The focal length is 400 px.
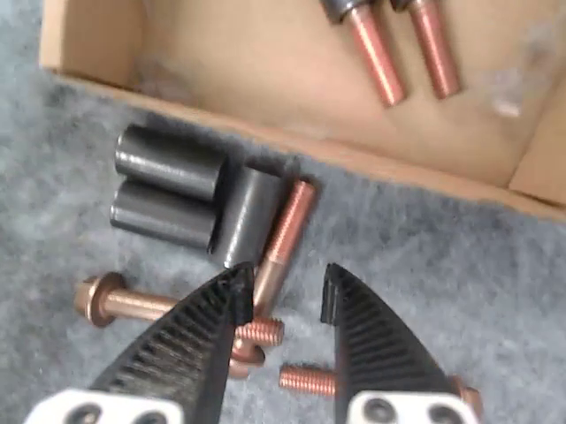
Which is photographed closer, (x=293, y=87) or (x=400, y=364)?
(x=400, y=364)

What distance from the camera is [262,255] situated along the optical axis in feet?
0.47

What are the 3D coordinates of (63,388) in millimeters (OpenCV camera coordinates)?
(-93, 72, 163)

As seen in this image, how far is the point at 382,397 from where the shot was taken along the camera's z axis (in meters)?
0.08

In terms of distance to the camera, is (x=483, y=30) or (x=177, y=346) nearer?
(x=177, y=346)

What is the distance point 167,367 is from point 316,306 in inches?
3.06

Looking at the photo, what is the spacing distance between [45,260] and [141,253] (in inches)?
1.48

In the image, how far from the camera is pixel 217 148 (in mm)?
144

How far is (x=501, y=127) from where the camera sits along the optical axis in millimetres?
139

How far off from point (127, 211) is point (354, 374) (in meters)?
0.09

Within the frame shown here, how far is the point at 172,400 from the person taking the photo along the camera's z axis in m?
0.07

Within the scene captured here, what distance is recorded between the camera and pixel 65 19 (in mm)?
104

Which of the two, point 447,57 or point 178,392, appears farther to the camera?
point 447,57

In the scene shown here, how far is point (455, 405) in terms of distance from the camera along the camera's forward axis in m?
0.07

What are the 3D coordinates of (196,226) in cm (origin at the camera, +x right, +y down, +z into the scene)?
(-3.2, 0.5, 13.7)

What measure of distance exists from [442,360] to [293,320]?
2.37 inches

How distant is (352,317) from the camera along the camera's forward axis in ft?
0.35
